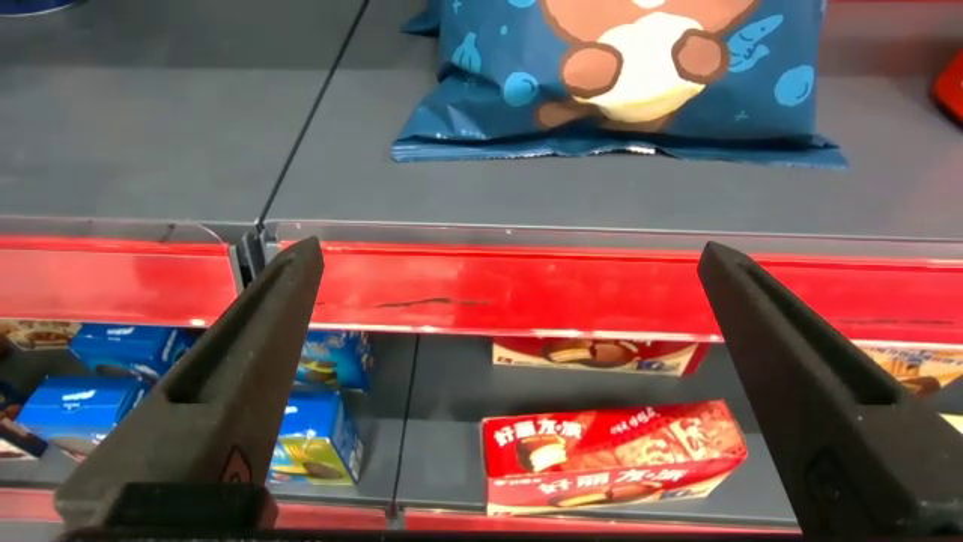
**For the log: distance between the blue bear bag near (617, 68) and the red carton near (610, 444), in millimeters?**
369

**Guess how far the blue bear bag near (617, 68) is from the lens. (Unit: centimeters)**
19.8

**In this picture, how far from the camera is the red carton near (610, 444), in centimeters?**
46.3

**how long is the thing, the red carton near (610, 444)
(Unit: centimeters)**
24.6

